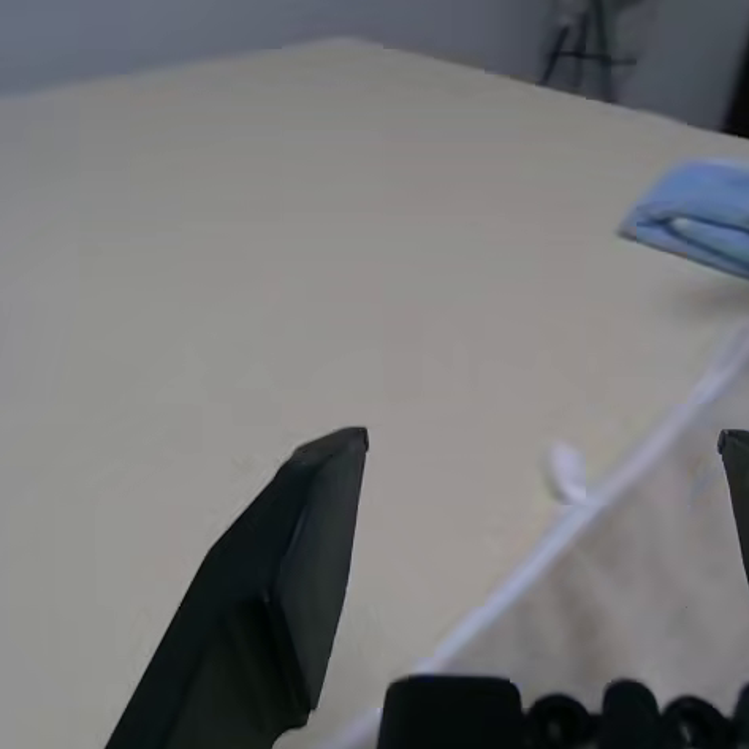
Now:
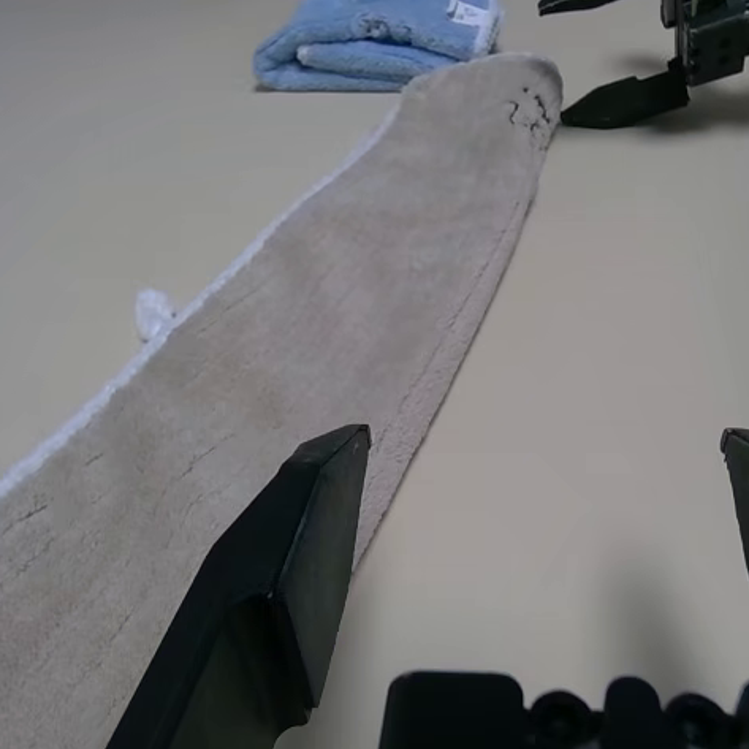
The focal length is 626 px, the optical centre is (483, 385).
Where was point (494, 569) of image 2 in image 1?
out of view
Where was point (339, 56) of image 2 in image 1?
[712, 235]
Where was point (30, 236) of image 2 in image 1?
[453, 348]
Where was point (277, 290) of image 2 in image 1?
[684, 502]
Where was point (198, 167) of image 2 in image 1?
[585, 318]
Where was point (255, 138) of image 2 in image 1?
[632, 301]
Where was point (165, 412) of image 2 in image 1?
[598, 597]
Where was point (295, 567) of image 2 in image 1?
on the gripper
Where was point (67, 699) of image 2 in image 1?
out of view
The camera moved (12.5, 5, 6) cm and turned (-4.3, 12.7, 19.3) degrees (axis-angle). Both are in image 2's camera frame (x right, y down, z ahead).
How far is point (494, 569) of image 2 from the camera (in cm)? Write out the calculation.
In image 1: out of view, so can't triangulate
Depth by eye: about 18.2 cm
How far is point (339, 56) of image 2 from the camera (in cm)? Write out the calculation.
In image 1: (712, 235)
Lens distortion: small
Corrected for the turn = (712, 235) rotated by (4.3, -12.7, -19.3) degrees = (503, 149)
Parallax in x = 503 - 339 = 164 px
Pixels from centre = 503 - 483 = 20 px
Depth = (focal length * move right - pixels from centre * move ahead) / parallax = (626 * 12.5 - 20 * 6) / 164 = (7825 - 120) / 164 = 7705 / 164 = 47.0 cm
